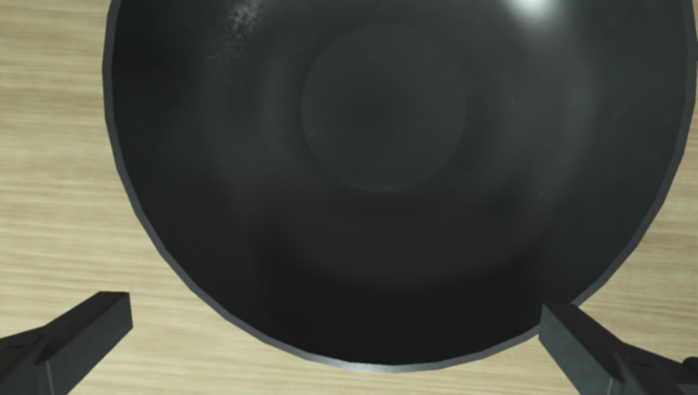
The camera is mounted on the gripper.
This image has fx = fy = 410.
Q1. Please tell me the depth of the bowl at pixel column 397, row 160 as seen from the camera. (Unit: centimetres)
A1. 18.6 cm from the camera.

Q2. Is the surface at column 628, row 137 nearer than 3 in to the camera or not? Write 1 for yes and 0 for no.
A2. 0

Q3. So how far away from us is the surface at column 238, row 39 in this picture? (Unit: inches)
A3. Depth: 6.5 in.

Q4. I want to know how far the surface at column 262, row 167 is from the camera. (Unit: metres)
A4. Around 0.181 m.

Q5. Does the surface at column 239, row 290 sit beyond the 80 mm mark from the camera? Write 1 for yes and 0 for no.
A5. 1

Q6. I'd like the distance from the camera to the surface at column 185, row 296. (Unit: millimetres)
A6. About 208 mm from the camera.

